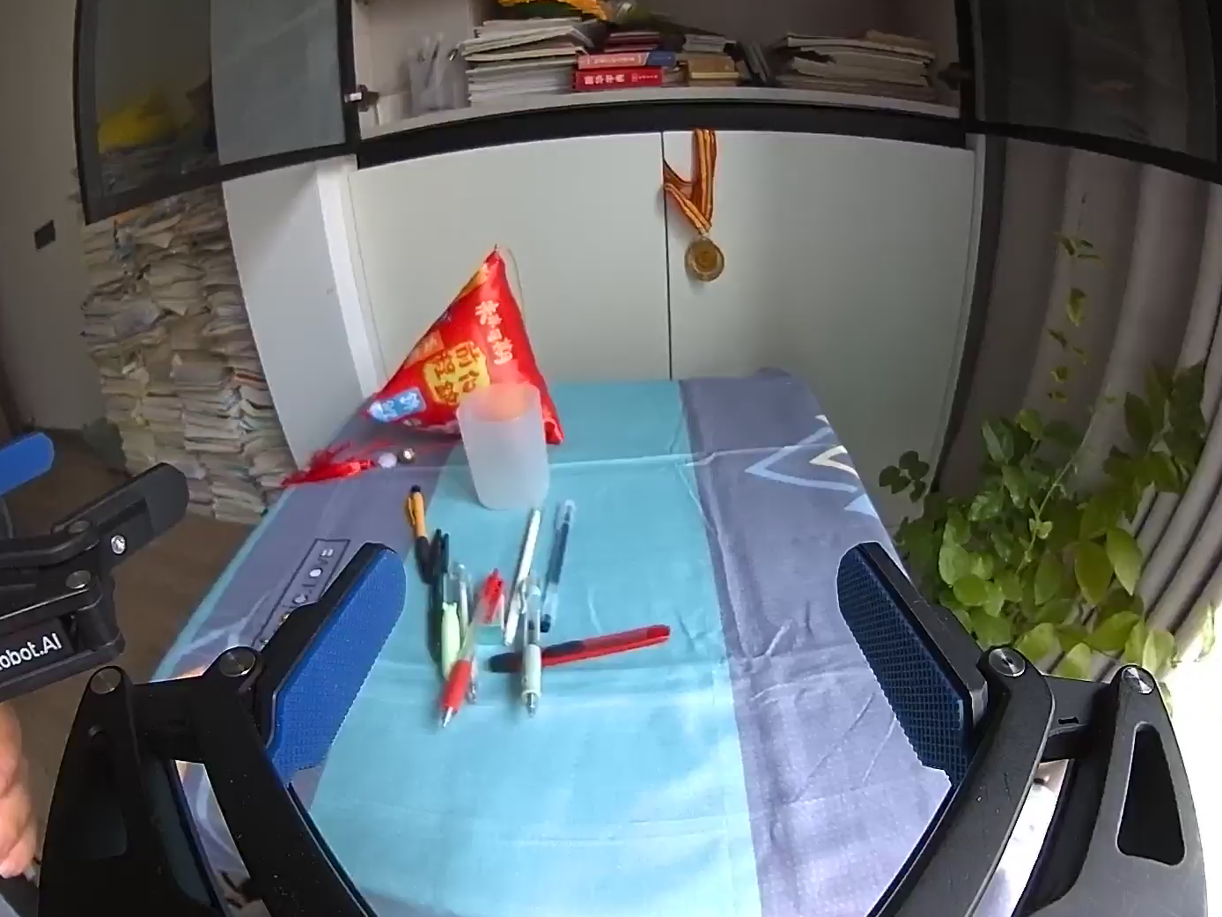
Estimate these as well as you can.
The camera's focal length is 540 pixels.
Question: In the picture, if the frosted plastic cup slid a little to the right, would the sideways gap between the frosted plastic cup and the leafy plant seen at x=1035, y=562 widen?
Answer: no

Question: Which one, the frosted plastic cup or the leafy plant, is not the leftmost of the two?
Answer: the leafy plant

